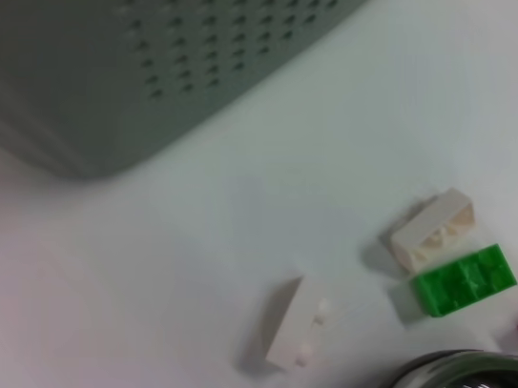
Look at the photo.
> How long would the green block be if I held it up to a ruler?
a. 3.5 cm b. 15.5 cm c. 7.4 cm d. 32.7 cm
a
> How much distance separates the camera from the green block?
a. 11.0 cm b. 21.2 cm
b
